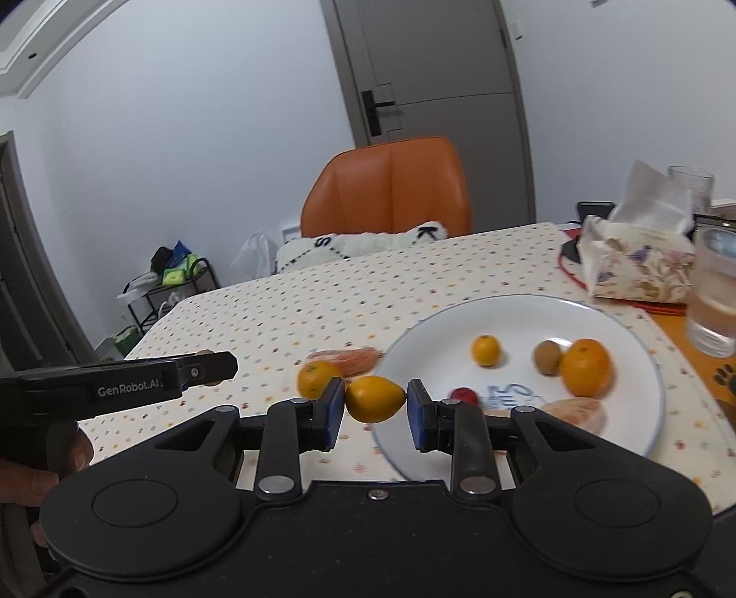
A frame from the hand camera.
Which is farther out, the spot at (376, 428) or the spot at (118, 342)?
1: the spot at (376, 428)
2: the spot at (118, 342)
2
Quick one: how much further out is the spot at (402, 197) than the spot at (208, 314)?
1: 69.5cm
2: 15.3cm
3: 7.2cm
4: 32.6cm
4
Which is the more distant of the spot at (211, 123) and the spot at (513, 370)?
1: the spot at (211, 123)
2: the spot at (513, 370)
1
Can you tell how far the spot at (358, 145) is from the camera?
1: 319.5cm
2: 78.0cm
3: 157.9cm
3
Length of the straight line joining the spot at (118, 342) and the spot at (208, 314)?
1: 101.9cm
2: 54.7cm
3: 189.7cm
3
